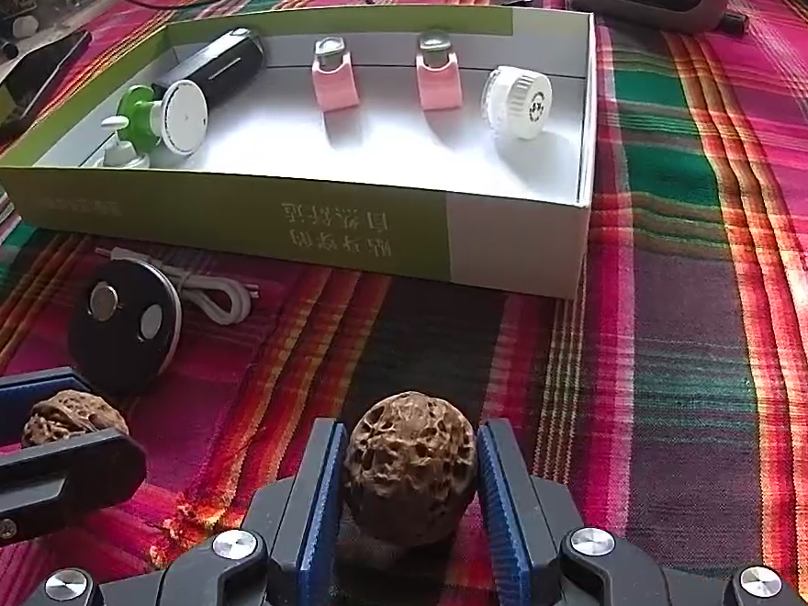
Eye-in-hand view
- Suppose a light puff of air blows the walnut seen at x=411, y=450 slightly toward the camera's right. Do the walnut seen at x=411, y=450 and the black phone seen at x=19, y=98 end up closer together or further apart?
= further apart
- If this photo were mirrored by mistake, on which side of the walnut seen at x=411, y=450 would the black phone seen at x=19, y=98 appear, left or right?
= right
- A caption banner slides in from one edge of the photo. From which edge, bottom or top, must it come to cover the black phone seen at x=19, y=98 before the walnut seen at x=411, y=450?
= top
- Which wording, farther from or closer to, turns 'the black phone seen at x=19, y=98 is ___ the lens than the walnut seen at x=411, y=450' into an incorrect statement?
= closer to
